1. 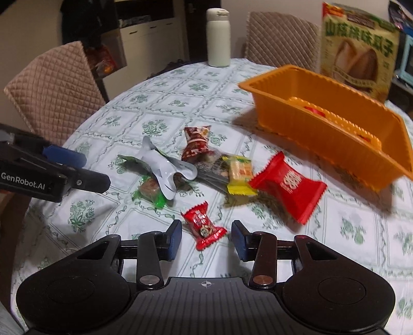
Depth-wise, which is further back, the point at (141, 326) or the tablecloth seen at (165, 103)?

I think the tablecloth seen at (165, 103).

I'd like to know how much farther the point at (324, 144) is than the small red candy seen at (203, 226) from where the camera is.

Depth difference is 5.2 cm.

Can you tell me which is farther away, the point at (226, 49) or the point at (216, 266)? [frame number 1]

The point at (226, 49), I'd say.

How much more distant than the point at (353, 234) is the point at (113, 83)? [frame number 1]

162.8 cm more distance.

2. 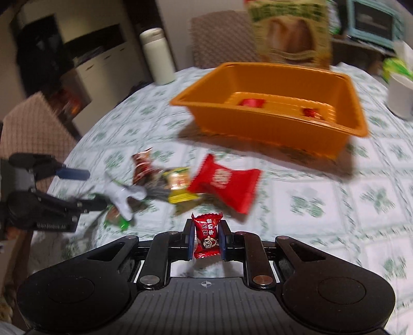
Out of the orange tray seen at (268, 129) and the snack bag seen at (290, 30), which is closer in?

Closer: the orange tray

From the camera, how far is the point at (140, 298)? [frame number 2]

Maybe 4.7 cm.

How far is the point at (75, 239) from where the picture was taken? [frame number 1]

Roughly 17.6 cm from the viewpoint.

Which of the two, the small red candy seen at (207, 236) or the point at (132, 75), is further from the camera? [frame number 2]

That's the point at (132, 75).

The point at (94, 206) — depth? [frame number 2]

Its depth is about 22.0 cm.

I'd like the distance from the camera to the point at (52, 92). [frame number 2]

151.6 cm.

